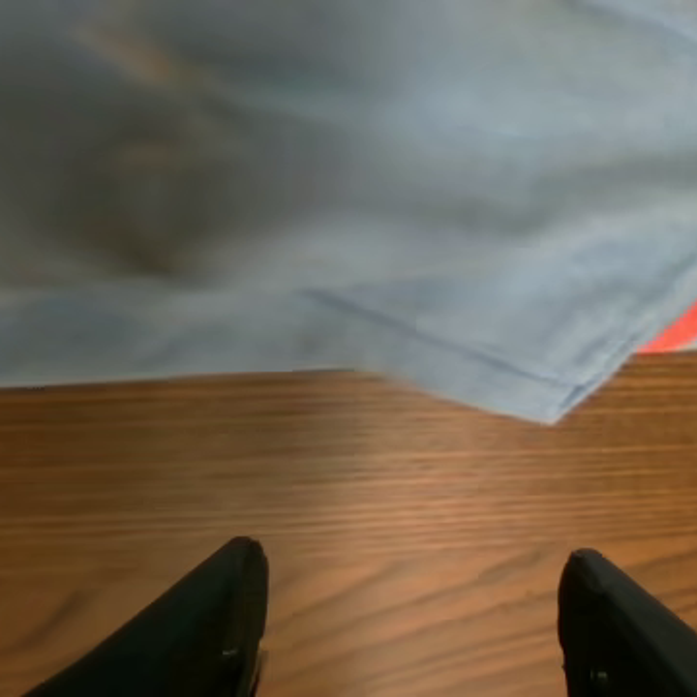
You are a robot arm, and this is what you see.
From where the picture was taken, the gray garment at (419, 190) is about 150 mm away.
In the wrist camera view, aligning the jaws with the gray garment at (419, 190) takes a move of 1 mm right and 40 mm up.
